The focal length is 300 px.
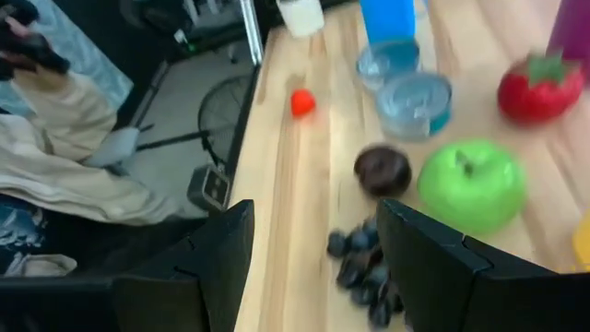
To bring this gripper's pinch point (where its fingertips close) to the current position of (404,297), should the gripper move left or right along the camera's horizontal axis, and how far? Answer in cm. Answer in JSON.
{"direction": "right", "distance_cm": 2.3}

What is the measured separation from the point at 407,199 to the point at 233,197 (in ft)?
0.728

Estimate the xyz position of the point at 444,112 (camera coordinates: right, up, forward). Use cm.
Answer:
(16.7, 5.6, 32.9)

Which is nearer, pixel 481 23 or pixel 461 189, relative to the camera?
pixel 461 189

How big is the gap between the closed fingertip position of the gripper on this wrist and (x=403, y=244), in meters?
0.030

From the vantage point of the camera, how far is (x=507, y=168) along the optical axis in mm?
229

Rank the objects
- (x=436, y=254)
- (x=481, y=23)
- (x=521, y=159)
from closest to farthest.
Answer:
(x=436, y=254)
(x=521, y=159)
(x=481, y=23)

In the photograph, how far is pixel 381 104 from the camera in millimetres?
360

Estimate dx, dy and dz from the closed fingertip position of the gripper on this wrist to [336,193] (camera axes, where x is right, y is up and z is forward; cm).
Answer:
(4.0, -1.6, 24.3)

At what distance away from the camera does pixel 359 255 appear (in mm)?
263

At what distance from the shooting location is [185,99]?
238.8 cm

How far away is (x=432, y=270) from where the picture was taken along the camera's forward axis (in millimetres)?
75

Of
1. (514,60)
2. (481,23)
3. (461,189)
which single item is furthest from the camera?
(481,23)

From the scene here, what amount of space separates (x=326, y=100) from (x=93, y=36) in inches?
99.33

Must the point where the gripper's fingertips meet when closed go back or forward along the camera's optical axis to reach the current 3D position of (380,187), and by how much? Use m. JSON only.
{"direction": "forward", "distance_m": 0.180}

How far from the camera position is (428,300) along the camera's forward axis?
0.077 m

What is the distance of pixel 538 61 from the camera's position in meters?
0.278

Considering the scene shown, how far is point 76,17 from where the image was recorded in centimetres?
213.8

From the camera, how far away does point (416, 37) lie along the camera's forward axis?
1.514 feet

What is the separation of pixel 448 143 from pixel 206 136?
1.153 m

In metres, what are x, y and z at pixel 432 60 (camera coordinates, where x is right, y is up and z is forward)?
(0.196, 0.145, 0.418)

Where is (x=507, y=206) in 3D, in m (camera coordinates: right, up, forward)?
(0.160, -0.032, 0.222)

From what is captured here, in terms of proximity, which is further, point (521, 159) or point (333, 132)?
point (333, 132)

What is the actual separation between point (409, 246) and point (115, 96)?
2730mm

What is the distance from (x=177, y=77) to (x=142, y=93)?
334mm

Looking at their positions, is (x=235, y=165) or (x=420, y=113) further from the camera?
(x=235, y=165)

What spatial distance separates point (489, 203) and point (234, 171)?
1.036 feet
